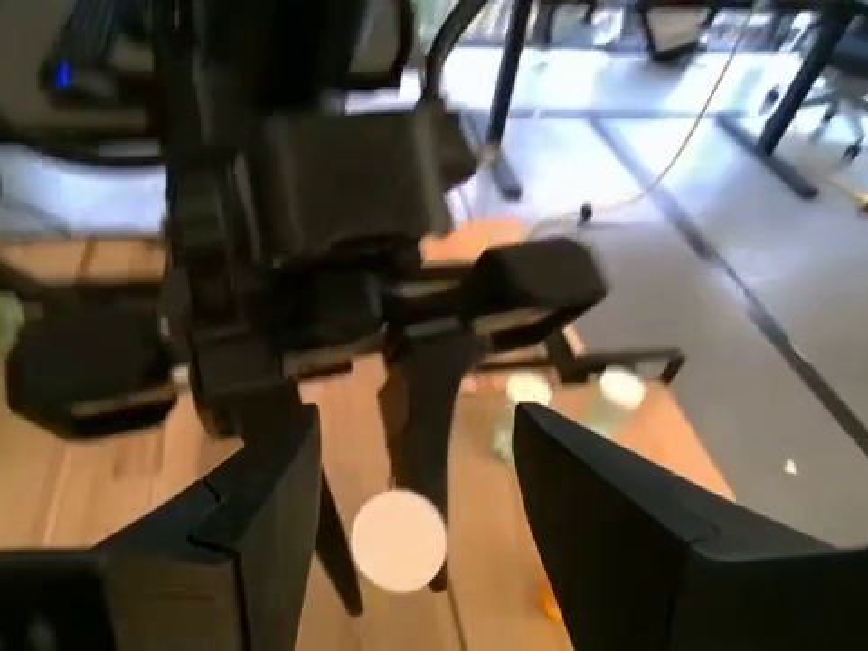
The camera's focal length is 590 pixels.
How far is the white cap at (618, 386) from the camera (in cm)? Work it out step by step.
Real size ≈ 2.7 cm
Edge pixels: (600, 377), (642, 398)
Apparent size = √((642 - 600)² + (398 - 377)²) = 47 px
Depth = focal length · real size / apparent size = 590 · 2.7 / 47 = 33.9 cm
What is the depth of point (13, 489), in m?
0.504
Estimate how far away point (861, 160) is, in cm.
290.9
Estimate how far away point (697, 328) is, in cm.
200.5
